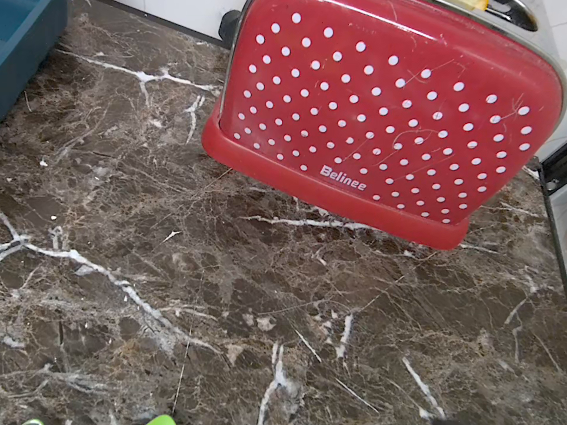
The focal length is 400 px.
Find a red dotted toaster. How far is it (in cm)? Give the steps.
Position in the image: (389, 105)
Endpoints: (236, 29), (553, 129)
Apparent span = √((553 − 236)² + (129 − 29)²) = 332 px
Physical span ≈ 23.8 cm
Depth = focal length × physical span ÷ apparent span = 400 × 23.8 ÷ 332 = 28.7 cm
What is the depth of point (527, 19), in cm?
28.0
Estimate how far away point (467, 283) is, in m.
0.40
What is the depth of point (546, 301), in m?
0.40
